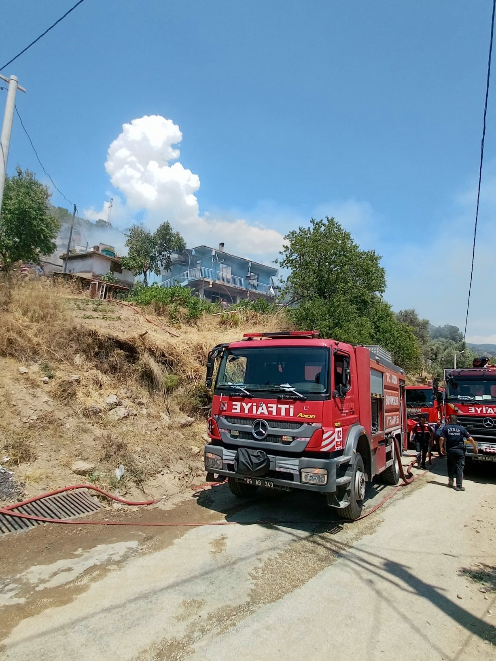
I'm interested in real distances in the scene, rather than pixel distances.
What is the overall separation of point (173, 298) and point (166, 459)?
24.8ft

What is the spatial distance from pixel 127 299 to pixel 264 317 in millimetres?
5589

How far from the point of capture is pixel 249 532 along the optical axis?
5.69m

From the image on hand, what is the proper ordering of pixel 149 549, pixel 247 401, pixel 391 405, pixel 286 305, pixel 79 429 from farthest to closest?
pixel 286 305
pixel 391 405
pixel 79 429
pixel 247 401
pixel 149 549

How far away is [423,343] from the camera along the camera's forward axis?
176 ft

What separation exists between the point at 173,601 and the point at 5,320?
7.06 m

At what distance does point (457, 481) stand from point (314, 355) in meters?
5.71

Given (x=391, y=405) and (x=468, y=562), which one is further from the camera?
(x=391, y=405)

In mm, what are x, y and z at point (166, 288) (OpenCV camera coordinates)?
(-3031, -1566, 15084)

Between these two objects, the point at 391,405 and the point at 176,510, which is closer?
the point at 176,510

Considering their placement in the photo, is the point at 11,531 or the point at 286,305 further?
the point at 286,305

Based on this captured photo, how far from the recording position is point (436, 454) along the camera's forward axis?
15.0 meters

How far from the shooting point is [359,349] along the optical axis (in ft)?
22.9

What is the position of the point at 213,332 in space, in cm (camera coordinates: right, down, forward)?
(-116, 9, 1367)

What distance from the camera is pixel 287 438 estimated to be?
5.67m

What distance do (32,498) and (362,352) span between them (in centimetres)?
560

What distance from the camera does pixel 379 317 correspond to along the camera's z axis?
25689mm

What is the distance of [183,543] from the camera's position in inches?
206

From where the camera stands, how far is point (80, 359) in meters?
9.19

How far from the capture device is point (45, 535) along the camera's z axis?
5289 mm

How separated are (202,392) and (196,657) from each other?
796 centimetres

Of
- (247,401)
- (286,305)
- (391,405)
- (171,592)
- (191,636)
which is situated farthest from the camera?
(286,305)

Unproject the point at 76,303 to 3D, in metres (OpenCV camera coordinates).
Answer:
(-5.03, -0.78, 11.92)
